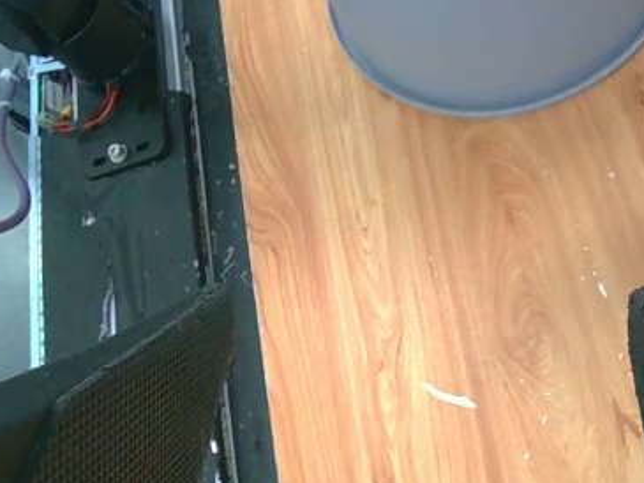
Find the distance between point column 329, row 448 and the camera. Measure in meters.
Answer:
It's 0.454 m away.
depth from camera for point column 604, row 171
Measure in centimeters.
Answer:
That's 43.1 cm.
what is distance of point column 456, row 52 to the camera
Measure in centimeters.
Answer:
It's about 41.4 cm away.
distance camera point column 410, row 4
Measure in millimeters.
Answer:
Estimated at 382 mm.
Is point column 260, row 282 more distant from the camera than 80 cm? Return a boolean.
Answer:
false
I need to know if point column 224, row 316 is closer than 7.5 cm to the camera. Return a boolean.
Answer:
false
